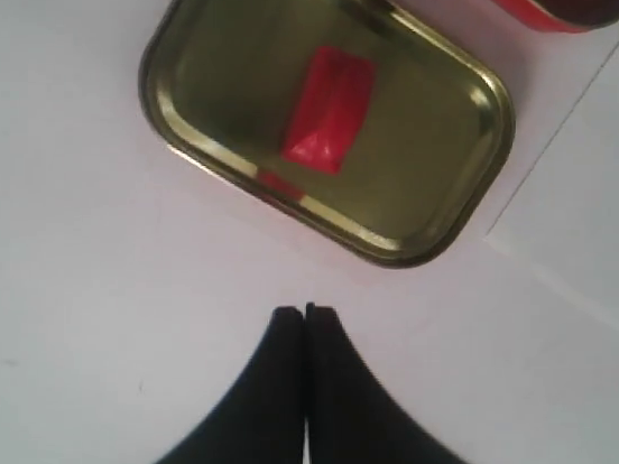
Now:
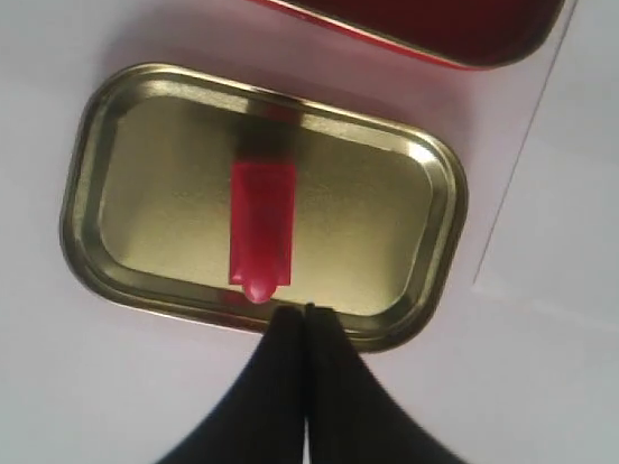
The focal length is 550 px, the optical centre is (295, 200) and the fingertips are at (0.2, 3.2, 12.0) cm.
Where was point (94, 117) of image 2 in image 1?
out of view
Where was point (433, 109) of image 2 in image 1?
[500, 60]
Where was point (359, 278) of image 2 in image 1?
[393, 197]
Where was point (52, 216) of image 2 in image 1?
[137, 49]
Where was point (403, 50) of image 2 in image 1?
out of view
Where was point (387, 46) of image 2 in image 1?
out of view
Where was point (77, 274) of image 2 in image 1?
[146, 110]
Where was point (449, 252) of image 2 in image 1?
[476, 197]
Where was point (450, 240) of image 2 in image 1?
[481, 185]
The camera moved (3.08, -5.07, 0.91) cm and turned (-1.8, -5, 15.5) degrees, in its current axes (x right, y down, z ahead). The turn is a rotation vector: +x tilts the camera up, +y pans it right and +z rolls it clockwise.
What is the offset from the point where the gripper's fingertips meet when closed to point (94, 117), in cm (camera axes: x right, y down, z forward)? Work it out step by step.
Same point in image 1: out of view, so can't triangulate
Depth by eye ~ 18.5 cm
Right of the camera = (x - centre x) * depth / focal length = (94 - 295) * 18.5 / 550 = -6.8 cm
Down from the camera = (y - centre y) * depth / focal length = (117 - 200) * 18.5 / 550 = -2.8 cm
Offset = (right, down, depth) - fingertips = (-6.8, -2.8, 18.5) - (0.2, 3.2, 12.0) = (-7.0, -6.0, 6.5) cm
Is that point where the fingertips would close? no
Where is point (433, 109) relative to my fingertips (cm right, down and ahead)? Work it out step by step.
Same point in image 1: (500, 60)
Lens distortion: small
Without the rotation = (500, 60) rotated by (1.8, 5, -15.5) degrees = (508, -22)
Parallax in y = -22 - 109 = -131 px
Pixels from centre = -22 - 200 = -222 px
Depth = (focal length * move down - pixels from centre * move ahead) / parallax = (550 * (-5.07) - (-222) * 0.91) / (-131) = (-2788.5 - (-202.02)) / (-131) = -2586.48 / (-131) = 19.7 cm
Right of the camera = (x - centre x) * depth / focal length = (433 - 295) * 19.7 / 550 = 4.9 cm
Down from the camera = (y - centre y) * depth / focal length = (109 - 200) * 19.7 / 550 = -3.3 cm
Offset = (right, down, depth) - fingertips = (4.9, -3.3, 19.7) - (0.2, 3.2, 12.0) = (4.7, -6.5, 7.7) cm
Is that point where the fingertips would close? no
